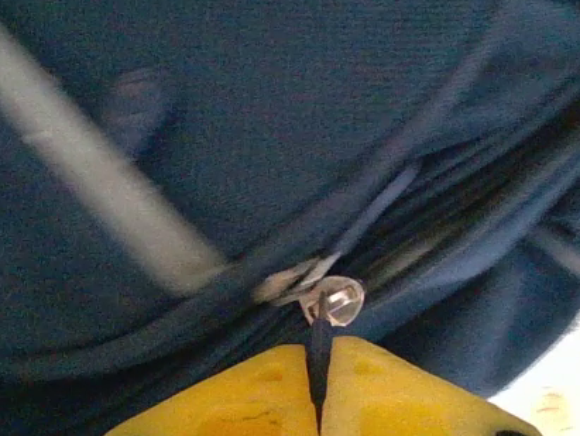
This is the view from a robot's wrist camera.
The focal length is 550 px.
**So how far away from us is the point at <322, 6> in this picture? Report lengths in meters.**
The estimated depth of the point at <322, 6> from the camera is 0.120 m.

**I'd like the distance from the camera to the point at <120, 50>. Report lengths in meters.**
Along the camera's viewing axis, the point at <120, 50> is 0.119 m out.

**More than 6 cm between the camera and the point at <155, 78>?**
Yes

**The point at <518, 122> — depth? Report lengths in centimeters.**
From the lens, the point at <518, 122> is about 13.4 cm away.

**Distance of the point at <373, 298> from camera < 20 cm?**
Yes

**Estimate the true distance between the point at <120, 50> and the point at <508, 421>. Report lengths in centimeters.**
Straight-line distance, the point at <120, 50> to the point at <508, 421>: 10.3 cm.

